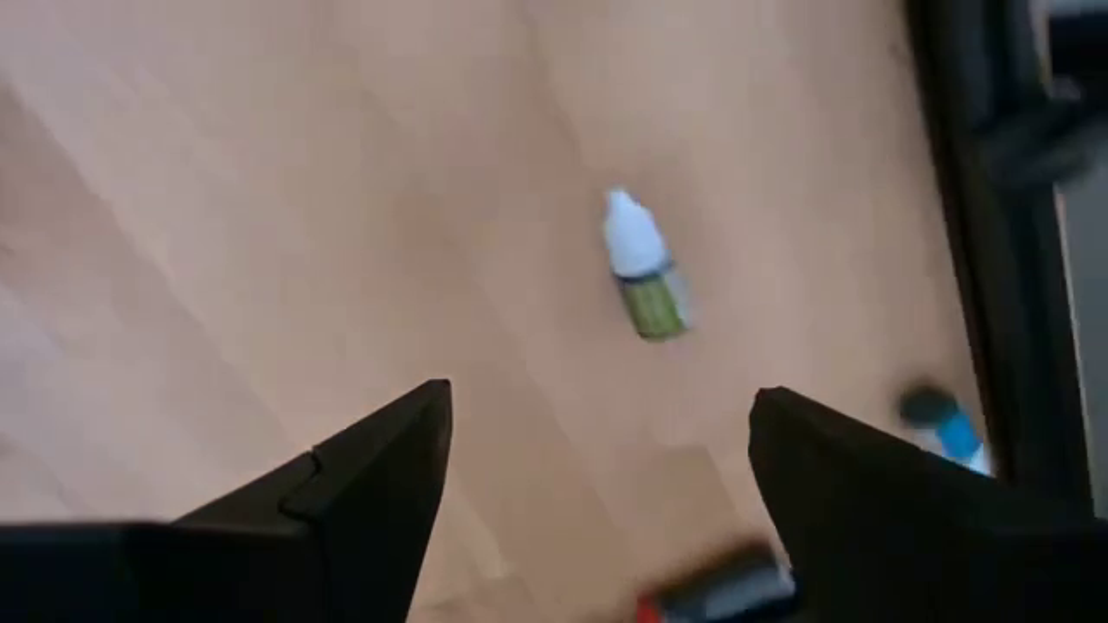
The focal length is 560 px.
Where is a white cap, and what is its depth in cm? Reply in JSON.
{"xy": [636, 251], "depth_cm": 17.0}
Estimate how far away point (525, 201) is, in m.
0.177
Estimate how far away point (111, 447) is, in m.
0.209
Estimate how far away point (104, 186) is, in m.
0.173
